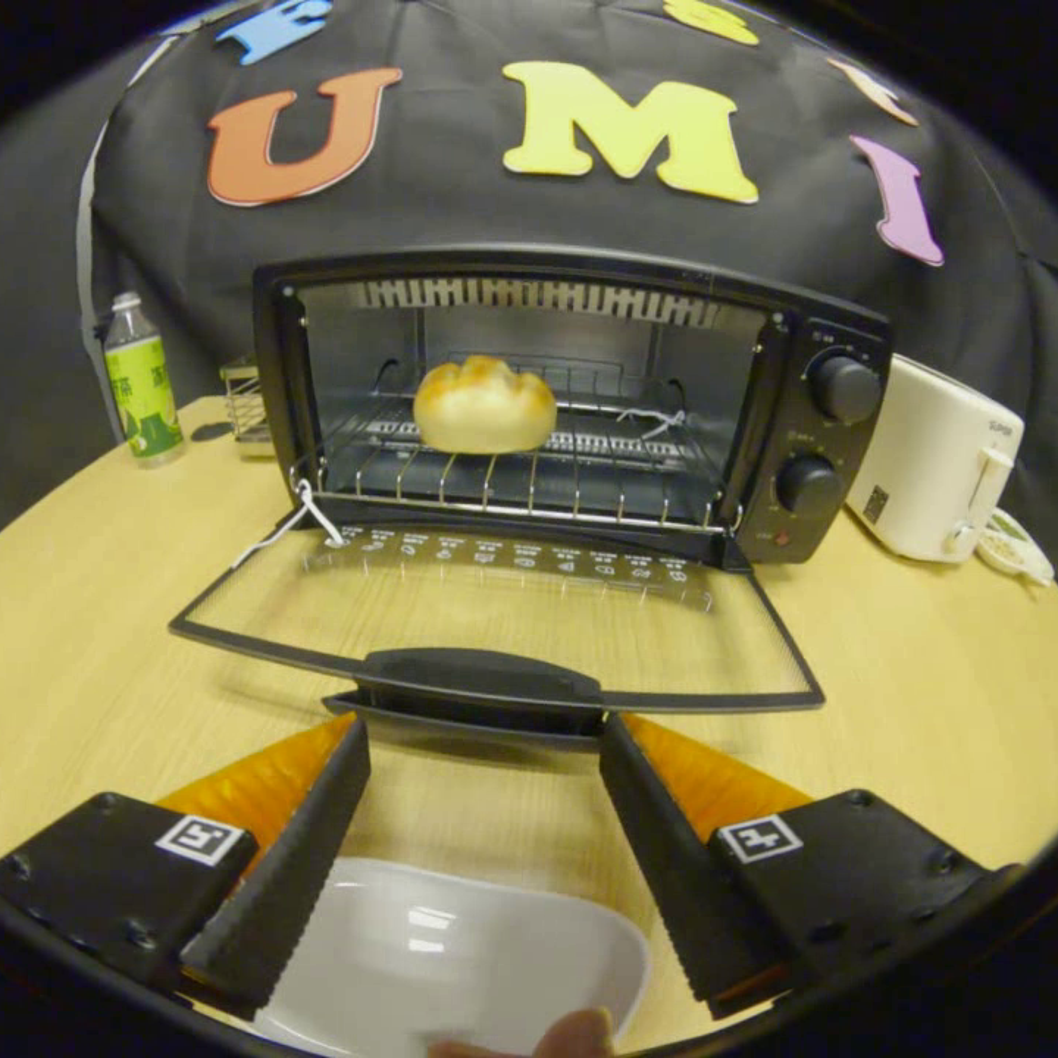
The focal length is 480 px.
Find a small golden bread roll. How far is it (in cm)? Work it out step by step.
Pixel: (484, 406)
Endpoints: (415, 404), (554, 404)
Span in pixels = 554 - 415 = 139 px
Actual span ≈ 7.0 cm
Depth = focal length · actual span / span in pixels = 480 · 7.0 / 139 = 24.2 cm
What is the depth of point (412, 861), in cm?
13.5
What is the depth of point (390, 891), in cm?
11.8
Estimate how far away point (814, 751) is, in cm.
16.0
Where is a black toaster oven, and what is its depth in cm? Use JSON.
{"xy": [700, 457], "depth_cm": 28.8}
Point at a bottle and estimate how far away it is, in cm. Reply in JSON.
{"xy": [131, 343], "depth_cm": 31.8}
